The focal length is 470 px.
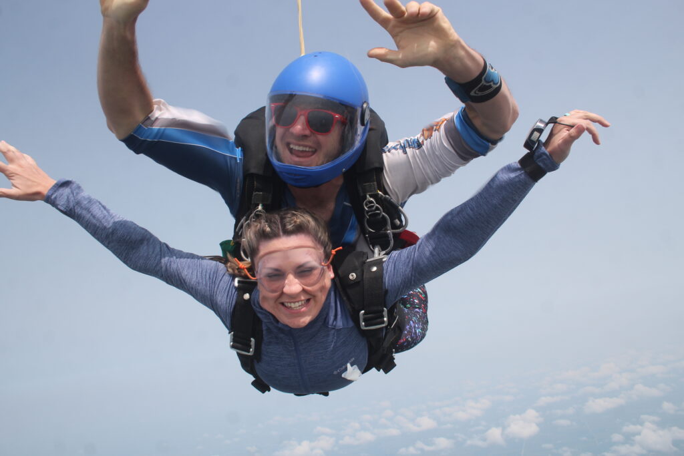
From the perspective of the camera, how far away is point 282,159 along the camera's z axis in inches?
99.0

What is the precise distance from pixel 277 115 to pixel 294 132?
0.16 meters

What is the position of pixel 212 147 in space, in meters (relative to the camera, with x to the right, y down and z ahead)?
(-0.74, -0.46, 2.70)

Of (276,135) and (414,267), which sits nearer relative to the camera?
(414,267)

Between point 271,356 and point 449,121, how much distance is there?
169 centimetres

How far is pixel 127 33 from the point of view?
2172 mm

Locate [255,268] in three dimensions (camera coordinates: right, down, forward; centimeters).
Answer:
(-43, 20, 235)

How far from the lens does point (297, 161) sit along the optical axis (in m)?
2.49

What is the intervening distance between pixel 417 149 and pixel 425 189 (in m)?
0.27

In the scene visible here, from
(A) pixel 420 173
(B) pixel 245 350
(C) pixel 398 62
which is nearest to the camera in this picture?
(C) pixel 398 62

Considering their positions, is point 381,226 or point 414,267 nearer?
point 414,267

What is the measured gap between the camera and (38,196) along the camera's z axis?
2.48 metres

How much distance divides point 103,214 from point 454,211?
5.87 ft

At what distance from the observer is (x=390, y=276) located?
226 centimetres

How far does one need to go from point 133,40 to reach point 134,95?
28 centimetres

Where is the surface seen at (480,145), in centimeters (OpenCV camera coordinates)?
(78, -46, 266)

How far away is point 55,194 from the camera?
2467mm

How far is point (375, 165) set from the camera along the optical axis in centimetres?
269

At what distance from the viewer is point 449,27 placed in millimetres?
1999

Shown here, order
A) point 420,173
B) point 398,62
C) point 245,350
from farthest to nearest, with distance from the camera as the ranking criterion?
point 420,173 > point 245,350 > point 398,62

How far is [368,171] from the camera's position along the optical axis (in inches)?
106

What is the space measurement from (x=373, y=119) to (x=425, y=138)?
36 cm
